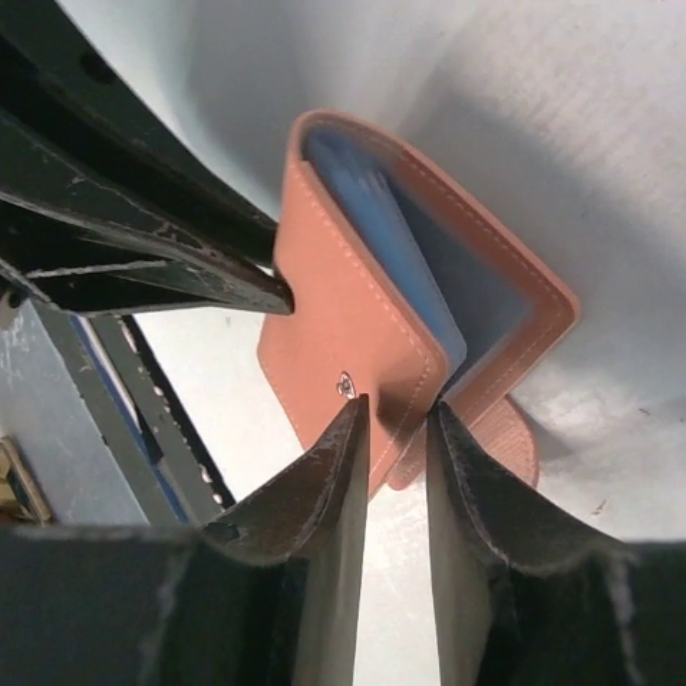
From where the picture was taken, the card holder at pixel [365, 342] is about 15 centimeters away.
